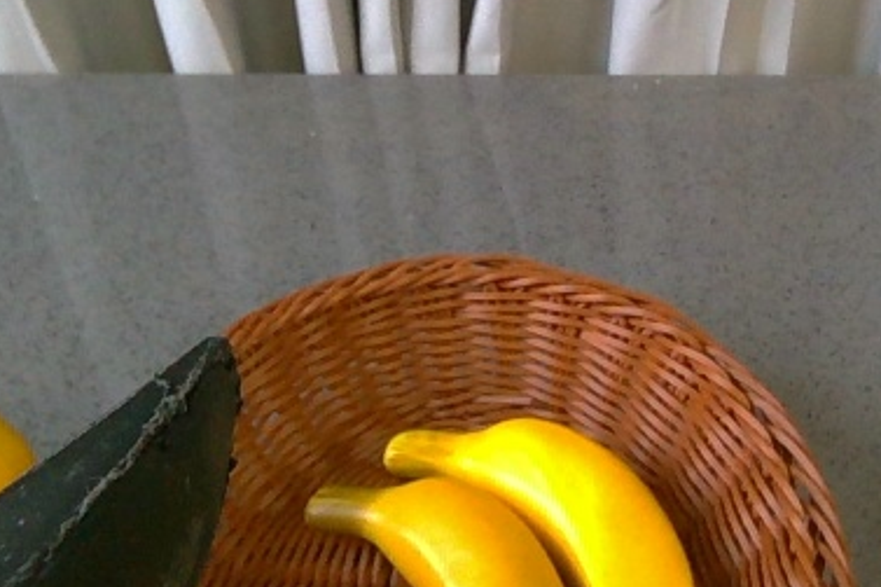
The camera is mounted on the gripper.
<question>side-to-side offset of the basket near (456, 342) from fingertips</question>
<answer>In the left-right direction, the basket near (456, 342) is displaced from the claw by 0.046 metres left.</answer>
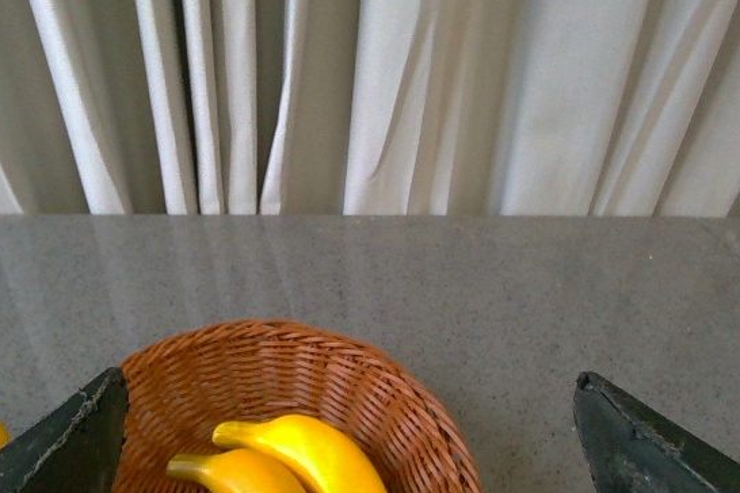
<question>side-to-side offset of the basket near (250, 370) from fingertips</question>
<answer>In the left-right direction, the basket near (250, 370) is displaced from the claw by 0.048 metres left.</answer>
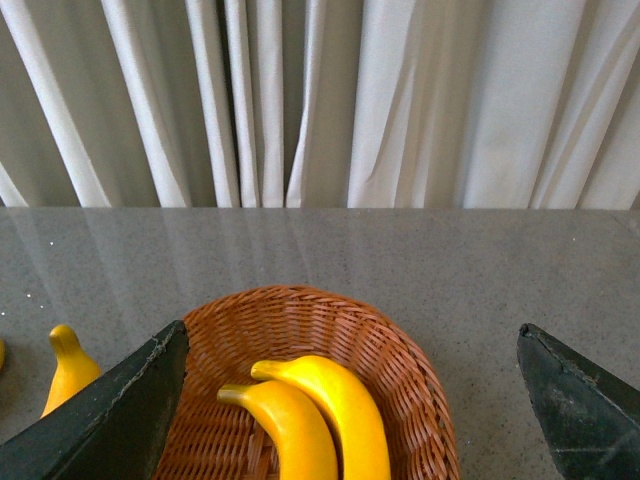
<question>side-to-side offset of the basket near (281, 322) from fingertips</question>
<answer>In the left-right direction, the basket near (281, 322) is displaced from the claw by 0.045 metres left.</answer>
